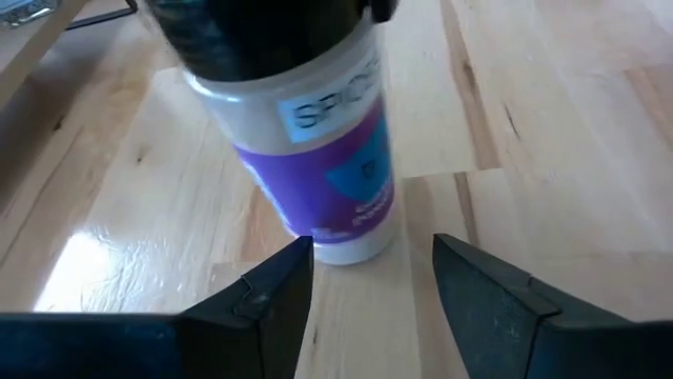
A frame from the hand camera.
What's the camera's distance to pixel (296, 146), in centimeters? About 8 centimeters from the camera.
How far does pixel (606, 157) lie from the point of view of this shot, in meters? It's 0.14 meters away.
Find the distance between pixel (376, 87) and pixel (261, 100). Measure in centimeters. They're about 3 centimeters apart.
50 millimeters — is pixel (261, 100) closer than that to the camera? No.
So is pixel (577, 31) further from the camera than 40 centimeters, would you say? No.
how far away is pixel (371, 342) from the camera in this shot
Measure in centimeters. Approximately 12 centimeters.
